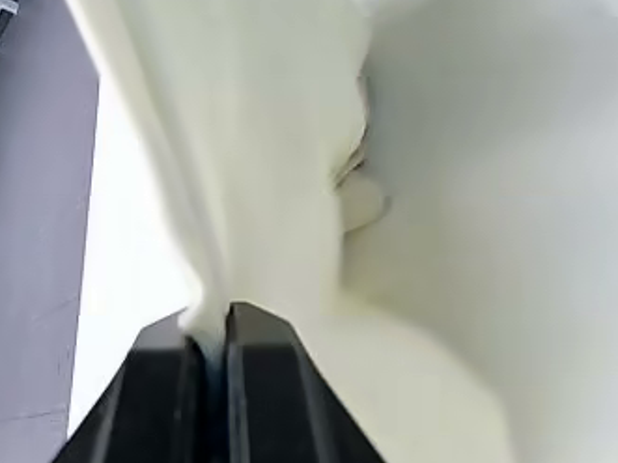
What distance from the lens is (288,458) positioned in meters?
0.058

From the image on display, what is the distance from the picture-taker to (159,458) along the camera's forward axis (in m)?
0.057

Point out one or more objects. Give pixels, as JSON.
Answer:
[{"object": "T-shirt", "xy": [224, 83]}]

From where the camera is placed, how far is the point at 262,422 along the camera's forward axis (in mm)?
62

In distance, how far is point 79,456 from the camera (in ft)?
0.186

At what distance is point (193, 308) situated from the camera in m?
0.081

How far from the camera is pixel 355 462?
60 millimetres

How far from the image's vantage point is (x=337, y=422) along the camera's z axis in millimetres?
64
